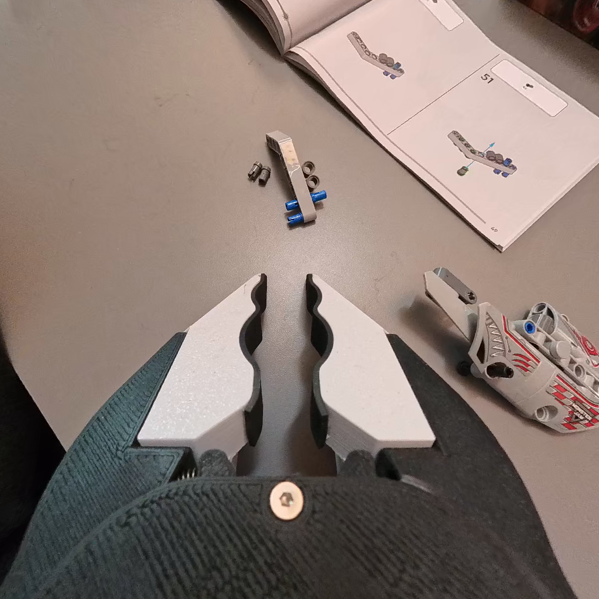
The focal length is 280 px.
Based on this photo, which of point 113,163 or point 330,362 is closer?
point 330,362

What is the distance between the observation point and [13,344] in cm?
13.6

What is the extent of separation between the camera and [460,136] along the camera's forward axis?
0.190m

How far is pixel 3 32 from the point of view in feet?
0.638

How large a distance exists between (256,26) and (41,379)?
268 millimetres

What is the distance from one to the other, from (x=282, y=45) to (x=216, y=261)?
160 mm

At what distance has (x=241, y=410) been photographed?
6.8 cm

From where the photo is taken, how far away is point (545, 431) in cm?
14.1

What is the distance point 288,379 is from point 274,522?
0.310 ft

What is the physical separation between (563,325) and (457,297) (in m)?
0.053

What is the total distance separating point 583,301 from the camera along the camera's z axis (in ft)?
0.533

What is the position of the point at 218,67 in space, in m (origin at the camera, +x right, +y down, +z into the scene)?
(-0.057, -0.160, 0.197)

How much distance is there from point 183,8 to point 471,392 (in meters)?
0.320

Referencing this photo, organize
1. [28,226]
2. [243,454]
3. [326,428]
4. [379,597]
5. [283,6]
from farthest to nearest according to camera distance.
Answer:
[283,6]
[28,226]
[243,454]
[326,428]
[379,597]

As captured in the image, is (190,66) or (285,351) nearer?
(285,351)

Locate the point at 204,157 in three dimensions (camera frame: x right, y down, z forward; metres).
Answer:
(-0.060, -0.088, 0.175)

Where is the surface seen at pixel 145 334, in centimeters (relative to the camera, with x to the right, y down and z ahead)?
(-8.0, 1.9, 14.2)

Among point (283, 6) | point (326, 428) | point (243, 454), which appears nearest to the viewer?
point (326, 428)

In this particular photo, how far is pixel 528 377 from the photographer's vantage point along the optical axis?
130mm

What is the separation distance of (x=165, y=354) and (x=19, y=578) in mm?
50

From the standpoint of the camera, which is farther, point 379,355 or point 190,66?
point 190,66

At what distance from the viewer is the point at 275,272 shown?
157mm

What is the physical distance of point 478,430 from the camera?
0.067 meters
